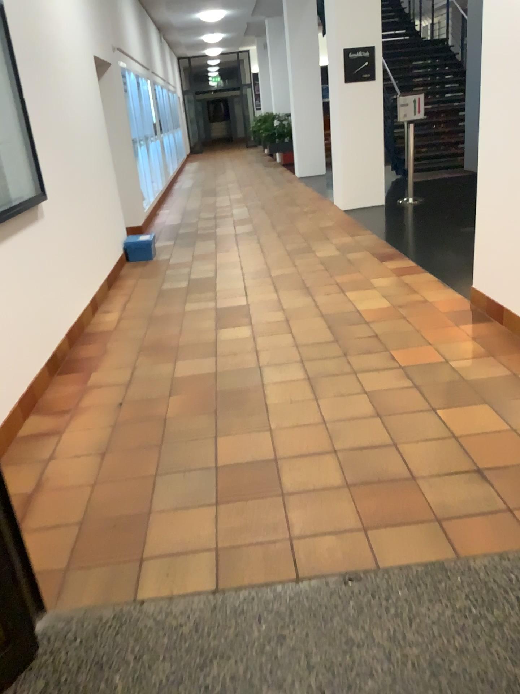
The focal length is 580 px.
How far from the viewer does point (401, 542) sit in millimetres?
1879

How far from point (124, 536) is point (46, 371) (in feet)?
5.64

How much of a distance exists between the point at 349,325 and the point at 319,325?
0.20m

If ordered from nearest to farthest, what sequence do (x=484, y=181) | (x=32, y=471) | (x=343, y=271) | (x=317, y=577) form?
(x=317, y=577), (x=32, y=471), (x=484, y=181), (x=343, y=271)

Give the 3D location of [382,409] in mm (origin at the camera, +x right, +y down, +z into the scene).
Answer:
(576, 327, 2701)

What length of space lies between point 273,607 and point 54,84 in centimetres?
405

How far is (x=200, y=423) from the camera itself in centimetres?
278

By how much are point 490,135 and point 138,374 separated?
2.50 meters

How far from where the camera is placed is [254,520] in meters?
2.05

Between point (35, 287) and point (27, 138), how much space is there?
2.84 feet

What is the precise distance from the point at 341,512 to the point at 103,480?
101 cm

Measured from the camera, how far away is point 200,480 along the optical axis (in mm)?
2326

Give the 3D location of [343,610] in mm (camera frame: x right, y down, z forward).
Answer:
(243, 773, 1649)

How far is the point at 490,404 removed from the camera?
263cm

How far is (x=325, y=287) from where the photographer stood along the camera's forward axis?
4.59 m

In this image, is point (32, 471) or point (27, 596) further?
point (32, 471)

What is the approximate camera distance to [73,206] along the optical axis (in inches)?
172

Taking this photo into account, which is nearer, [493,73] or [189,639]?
[189,639]

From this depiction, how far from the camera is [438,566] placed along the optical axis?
177 centimetres

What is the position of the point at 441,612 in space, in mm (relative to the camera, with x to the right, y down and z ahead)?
(511, 763, 1613)

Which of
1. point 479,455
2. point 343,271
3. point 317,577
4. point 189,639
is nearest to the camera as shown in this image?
point 189,639

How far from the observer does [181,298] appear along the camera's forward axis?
15.5 ft

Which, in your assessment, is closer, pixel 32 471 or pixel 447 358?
pixel 32 471
